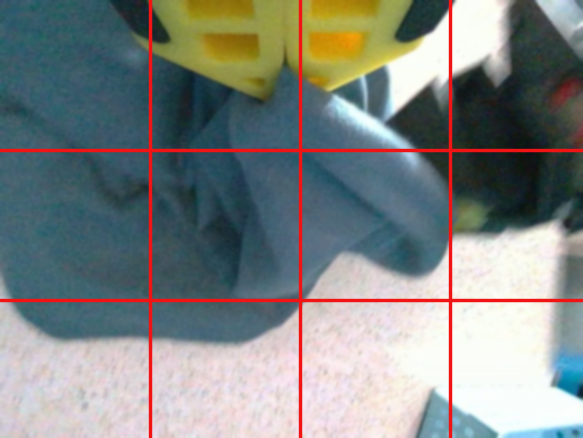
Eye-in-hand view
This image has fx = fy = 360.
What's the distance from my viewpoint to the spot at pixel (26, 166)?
Around 19.8 cm.

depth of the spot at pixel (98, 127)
Roughly 19.9 cm from the viewpoint.

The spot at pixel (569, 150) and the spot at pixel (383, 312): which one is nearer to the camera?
That would be the spot at pixel (569, 150).

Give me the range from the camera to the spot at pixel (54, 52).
It's roughly 18.1 cm from the lens.

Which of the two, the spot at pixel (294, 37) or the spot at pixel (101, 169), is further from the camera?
The spot at pixel (101, 169), by depth.

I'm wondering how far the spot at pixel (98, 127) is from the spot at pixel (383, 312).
approx 28.7 cm

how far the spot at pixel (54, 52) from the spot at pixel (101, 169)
They're about 6.5 cm apart.

